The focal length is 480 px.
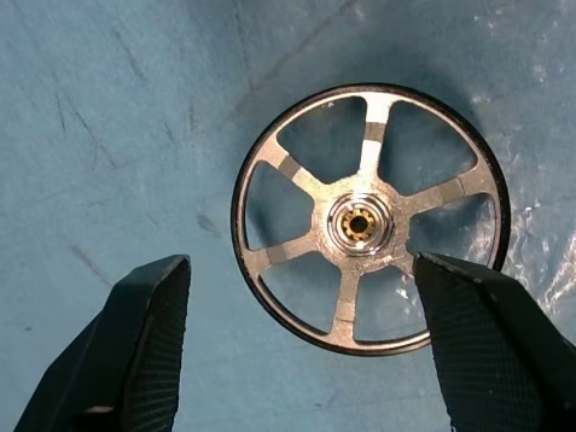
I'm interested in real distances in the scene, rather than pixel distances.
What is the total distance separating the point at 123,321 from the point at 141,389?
1.1 centimetres

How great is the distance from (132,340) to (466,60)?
123mm

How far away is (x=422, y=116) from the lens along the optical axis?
0.492 feet

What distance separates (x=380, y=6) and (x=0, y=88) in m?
0.154

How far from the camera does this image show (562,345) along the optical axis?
68 mm

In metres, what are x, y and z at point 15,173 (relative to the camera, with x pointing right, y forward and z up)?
(-0.123, 0.209, 0.019)

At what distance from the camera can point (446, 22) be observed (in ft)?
0.458

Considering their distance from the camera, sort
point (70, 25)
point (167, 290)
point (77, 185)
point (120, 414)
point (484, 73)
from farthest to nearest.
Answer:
1. point (77, 185)
2. point (70, 25)
3. point (484, 73)
4. point (167, 290)
5. point (120, 414)

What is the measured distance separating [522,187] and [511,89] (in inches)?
1.21

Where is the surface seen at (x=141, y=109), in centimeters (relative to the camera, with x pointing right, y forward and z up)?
(-5.5, 17.8, 4.0)

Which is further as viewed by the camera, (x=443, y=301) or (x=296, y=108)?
(x=296, y=108)

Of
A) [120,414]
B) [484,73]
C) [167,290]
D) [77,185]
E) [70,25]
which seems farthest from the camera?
[77,185]

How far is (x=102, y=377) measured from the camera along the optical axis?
0.062m

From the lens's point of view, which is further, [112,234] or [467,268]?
[112,234]

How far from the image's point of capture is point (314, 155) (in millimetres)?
163

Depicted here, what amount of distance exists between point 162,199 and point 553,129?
0.140m

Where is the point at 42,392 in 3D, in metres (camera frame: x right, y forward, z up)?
(-0.034, 0.063, -0.024)

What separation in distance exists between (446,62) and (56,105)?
0.146m

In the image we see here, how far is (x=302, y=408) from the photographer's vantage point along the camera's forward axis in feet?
0.739

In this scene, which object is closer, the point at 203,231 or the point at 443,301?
the point at 443,301

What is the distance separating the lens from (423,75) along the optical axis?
0.146 metres

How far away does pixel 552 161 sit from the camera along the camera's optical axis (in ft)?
0.485

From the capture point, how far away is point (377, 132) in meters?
0.143
